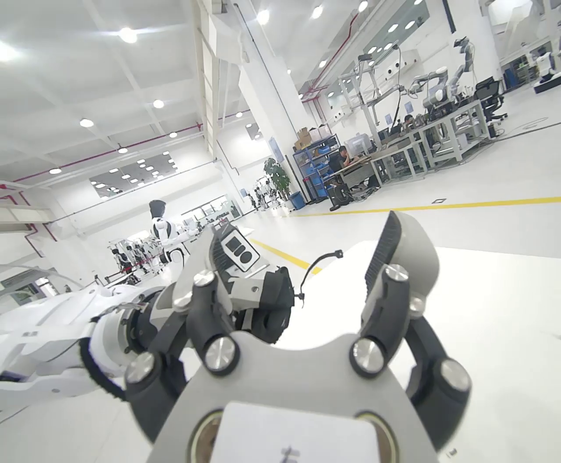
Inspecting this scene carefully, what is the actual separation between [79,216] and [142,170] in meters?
2.159

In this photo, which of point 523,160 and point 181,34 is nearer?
point 523,160

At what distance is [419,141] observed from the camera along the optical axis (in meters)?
3.498

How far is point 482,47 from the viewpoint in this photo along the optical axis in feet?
14.240

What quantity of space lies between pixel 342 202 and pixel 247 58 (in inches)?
150.35

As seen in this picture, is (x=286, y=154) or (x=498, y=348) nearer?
(x=498, y=348)

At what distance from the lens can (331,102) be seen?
666.4 centimetres

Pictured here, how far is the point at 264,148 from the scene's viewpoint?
22.616 ft

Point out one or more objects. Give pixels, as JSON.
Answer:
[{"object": "thin black zip tie", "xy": [316, 263]}]

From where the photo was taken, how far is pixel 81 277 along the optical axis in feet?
17.818

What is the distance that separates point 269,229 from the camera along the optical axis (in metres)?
4.932

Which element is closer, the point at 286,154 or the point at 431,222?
the point at 431,222

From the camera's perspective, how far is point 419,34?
17.338 feet

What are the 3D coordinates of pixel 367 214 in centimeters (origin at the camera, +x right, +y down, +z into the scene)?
(109.9, -3.7, 307.5)

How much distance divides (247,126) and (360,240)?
621.8 cm

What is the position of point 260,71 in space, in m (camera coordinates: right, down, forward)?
(-0.841, -3.321, 4.453)

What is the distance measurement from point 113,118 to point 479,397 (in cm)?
776.2

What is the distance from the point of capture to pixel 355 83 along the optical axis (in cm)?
413.2
